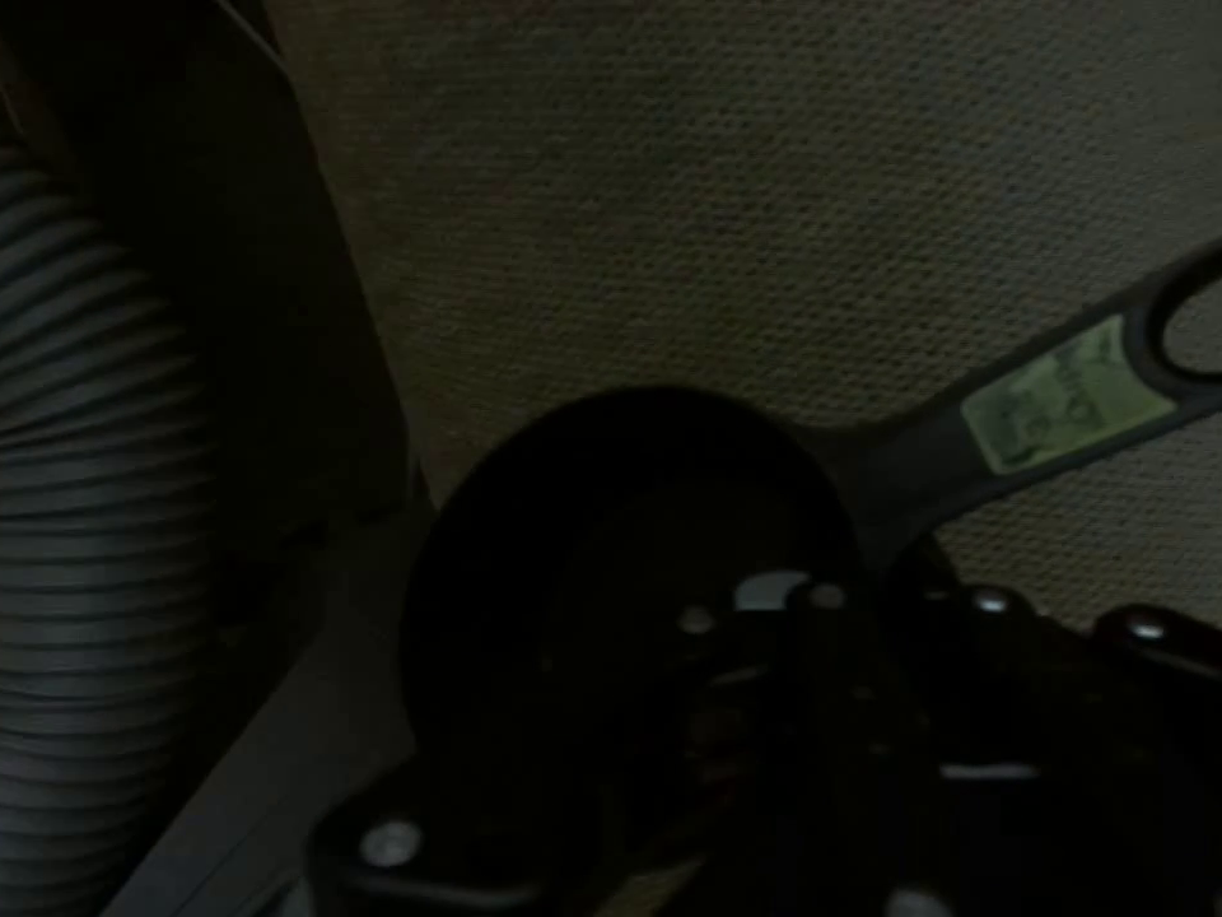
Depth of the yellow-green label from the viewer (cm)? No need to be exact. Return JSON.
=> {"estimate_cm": 14}
